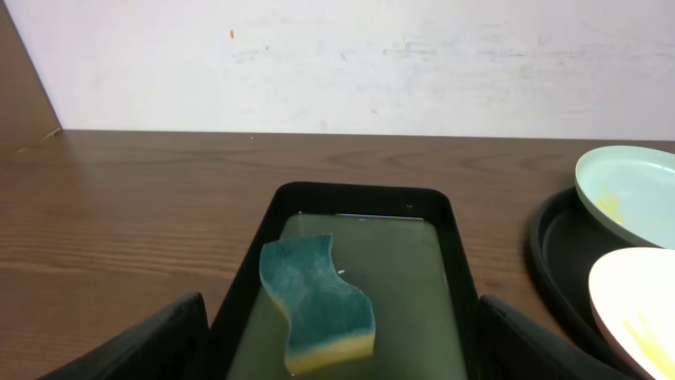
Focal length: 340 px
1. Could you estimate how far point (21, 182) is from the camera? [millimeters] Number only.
470
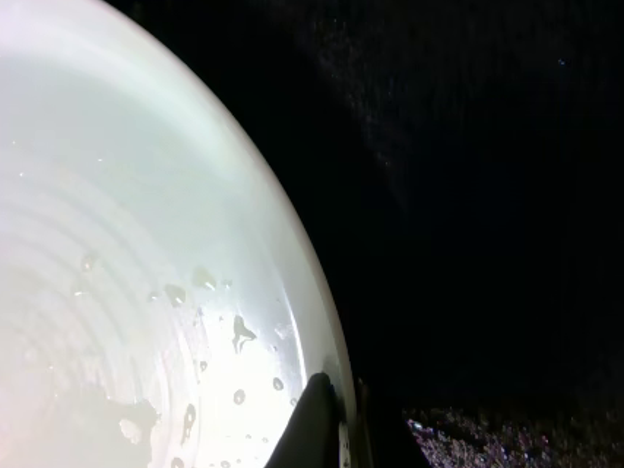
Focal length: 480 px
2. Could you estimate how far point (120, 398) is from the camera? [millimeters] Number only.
117
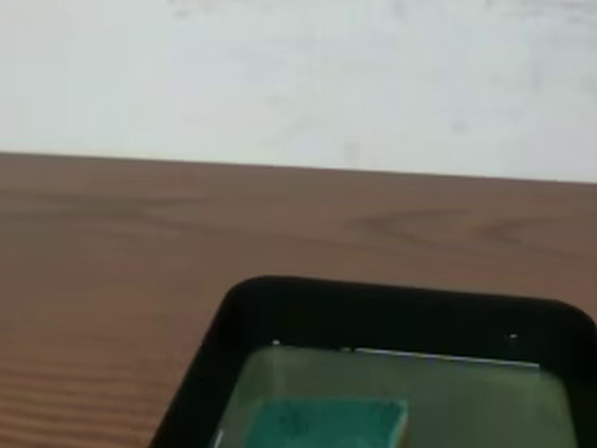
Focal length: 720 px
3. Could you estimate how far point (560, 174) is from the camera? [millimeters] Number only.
578
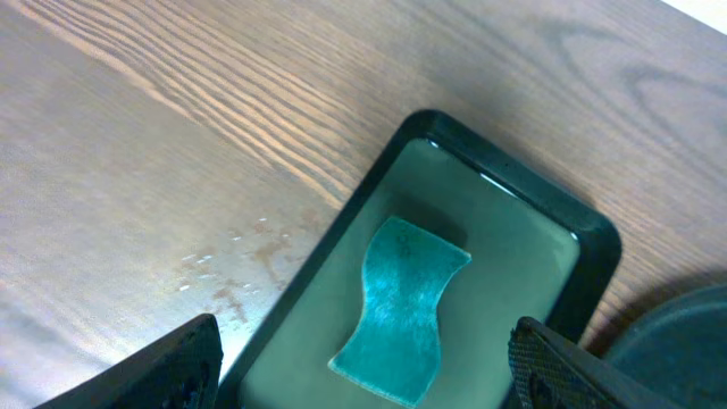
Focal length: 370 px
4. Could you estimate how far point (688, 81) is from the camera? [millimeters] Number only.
340
